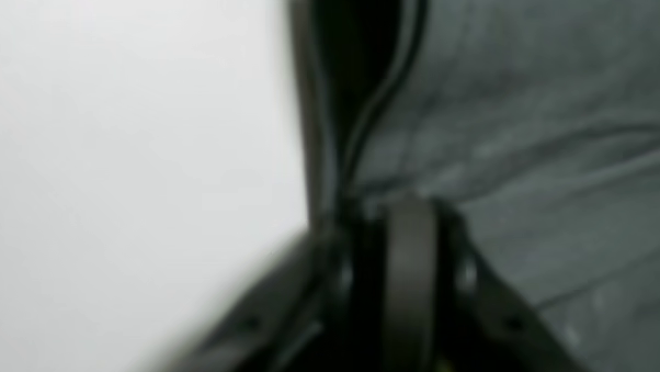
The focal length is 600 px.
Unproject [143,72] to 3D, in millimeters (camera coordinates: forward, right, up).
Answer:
(113, -32, 19)

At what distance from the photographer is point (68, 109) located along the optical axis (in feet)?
0.350

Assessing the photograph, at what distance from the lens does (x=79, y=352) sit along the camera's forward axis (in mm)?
107

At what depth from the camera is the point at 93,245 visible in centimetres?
10.8

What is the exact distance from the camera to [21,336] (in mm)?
102

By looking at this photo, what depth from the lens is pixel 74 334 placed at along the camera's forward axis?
10.7 cm

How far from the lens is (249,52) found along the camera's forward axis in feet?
0.404

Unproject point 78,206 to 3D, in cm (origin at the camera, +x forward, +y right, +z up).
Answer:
(10.7, -4.3, -0.4)

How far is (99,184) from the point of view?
10.9 centimetres

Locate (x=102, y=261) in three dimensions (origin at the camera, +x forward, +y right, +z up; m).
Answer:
(0.109, -0.040, -0.014)

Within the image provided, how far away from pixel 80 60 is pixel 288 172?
0.139 ft

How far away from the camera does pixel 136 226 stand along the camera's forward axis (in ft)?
0.368

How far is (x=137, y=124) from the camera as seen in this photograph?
0.112 meters
